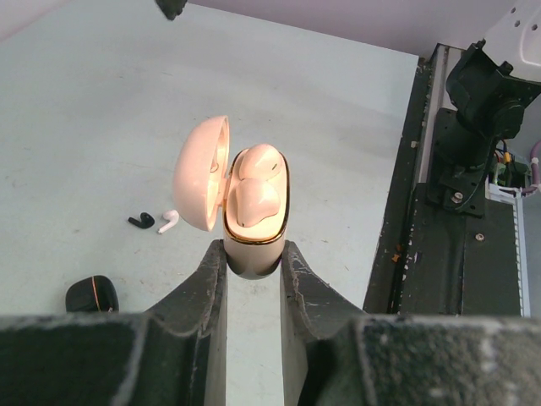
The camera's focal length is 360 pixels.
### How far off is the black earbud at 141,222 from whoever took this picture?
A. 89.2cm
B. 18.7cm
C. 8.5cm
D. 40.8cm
D. 40.8cm

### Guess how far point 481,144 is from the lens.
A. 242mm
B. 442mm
B. 442mm

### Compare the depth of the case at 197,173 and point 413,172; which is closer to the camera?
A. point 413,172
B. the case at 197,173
B. the case at 197,173

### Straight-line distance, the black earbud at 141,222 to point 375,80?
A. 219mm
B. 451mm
B. 451mm

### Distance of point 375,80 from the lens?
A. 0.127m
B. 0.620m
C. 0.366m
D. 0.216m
B. 0.620m

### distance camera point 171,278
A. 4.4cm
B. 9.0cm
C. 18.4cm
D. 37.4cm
D. 37.4cm

